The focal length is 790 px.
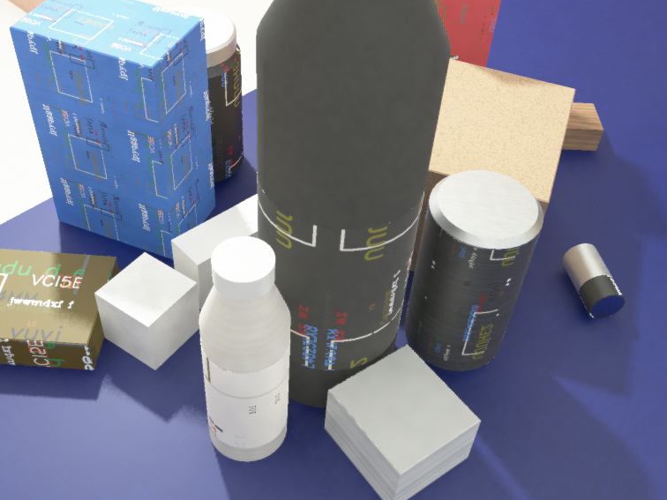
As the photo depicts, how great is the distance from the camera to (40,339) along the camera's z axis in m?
0.48

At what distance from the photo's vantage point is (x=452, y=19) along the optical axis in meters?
0.63

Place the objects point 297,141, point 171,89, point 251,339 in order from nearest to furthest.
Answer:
point 297,141 < point 251,339 < point 171,89

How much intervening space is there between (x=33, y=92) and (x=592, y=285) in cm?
39.4

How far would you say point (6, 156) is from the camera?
1.70 meters

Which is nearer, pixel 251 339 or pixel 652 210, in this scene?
pixel 251 339

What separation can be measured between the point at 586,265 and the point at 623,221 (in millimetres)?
95

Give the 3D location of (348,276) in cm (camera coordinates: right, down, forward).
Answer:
(0.8, 1.4, 40.6)

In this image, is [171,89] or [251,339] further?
[171,89]

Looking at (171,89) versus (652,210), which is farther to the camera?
(652,210)

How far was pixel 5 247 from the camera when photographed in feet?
1.87

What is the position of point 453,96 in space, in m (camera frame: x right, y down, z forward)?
(0.087, -0.110, 0.569)

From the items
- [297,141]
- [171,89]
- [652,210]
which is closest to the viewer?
[297,141]

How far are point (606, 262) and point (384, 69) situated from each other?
340 mm

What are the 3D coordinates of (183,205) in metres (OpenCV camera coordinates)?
(-0.105, -0.031, 0.555)

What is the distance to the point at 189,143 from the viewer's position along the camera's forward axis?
534 mm

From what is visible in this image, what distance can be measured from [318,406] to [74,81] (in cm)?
25.0

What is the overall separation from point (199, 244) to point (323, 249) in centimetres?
15.3

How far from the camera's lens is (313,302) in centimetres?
42.2

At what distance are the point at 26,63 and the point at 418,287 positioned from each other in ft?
0.92

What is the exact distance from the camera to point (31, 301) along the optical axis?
50.3 centimetres

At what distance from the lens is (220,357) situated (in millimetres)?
396

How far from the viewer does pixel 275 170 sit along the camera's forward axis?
375 millimetres
